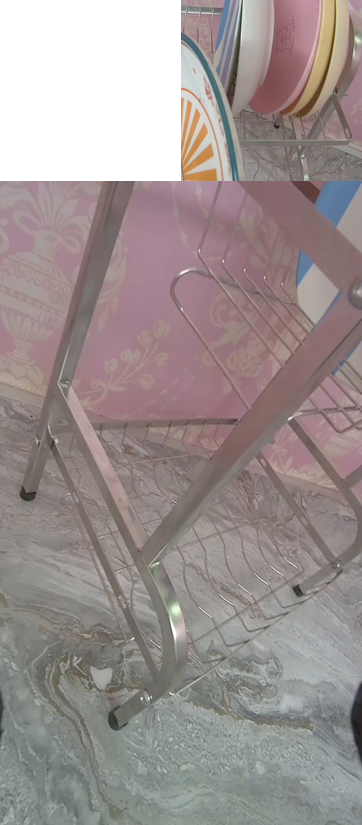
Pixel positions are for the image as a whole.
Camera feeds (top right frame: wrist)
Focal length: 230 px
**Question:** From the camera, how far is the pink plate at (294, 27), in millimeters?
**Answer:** 302 millimeters from the camera.

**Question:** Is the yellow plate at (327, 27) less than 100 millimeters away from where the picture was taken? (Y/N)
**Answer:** N.

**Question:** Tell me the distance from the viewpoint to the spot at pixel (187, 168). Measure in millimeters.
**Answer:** Roughly 139 millimeters from the viewpoint.

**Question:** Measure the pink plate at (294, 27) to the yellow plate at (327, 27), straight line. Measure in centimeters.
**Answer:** 8.4 centimeters or so.

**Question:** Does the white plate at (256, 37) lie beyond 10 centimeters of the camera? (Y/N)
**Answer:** Y.

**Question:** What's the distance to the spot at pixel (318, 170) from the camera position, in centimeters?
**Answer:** Estimated at 61.2 centimeters.

